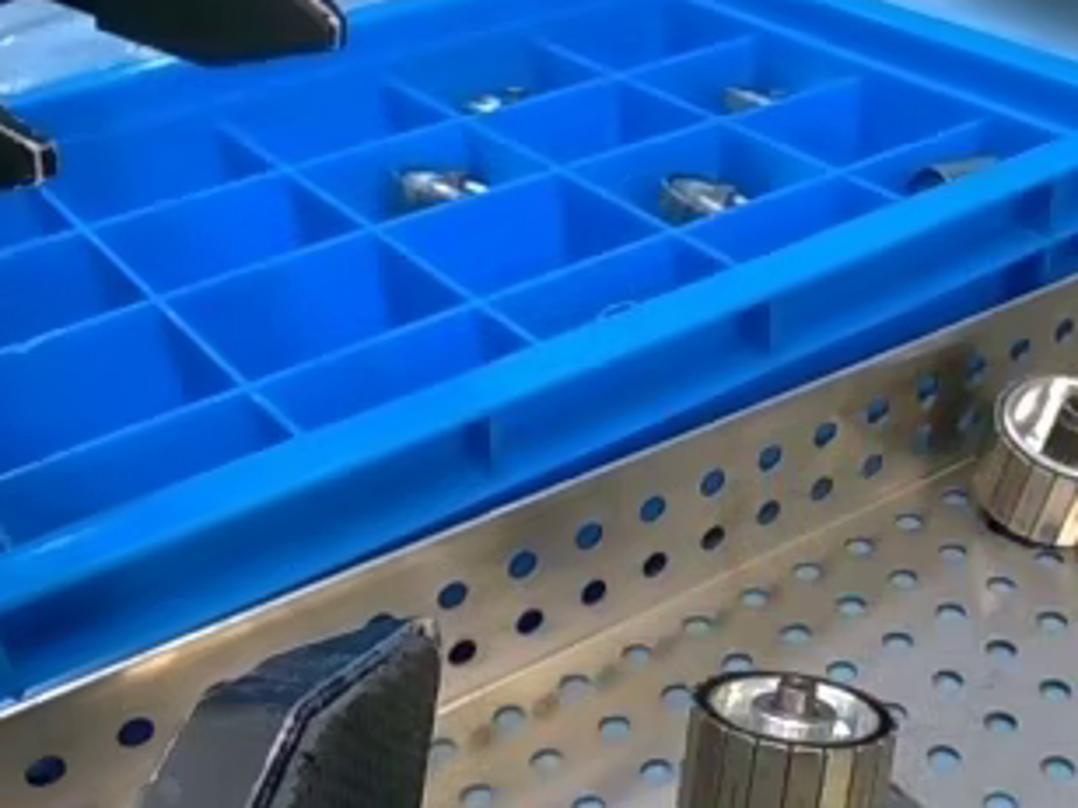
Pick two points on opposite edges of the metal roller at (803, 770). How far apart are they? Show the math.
Physical span ~ 3.2 cm
Opposite edges: (688, 755), (886, 781)
Span in pixels = sqrt((886 - 688)**2 + (781 - 755)**2) = 200 px
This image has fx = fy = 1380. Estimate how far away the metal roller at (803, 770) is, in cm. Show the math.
Depth = focal length * physical span / span in pixels = 1380 * 3.2 / 200 = 22.1 cm
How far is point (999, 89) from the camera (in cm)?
39.5
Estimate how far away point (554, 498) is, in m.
0.258
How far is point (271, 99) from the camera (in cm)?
42.2
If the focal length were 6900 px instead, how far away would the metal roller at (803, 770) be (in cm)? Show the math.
Depth = focal length * physical span / span in pixels = 6900 * 3.2 / 200 = 110.4 cm
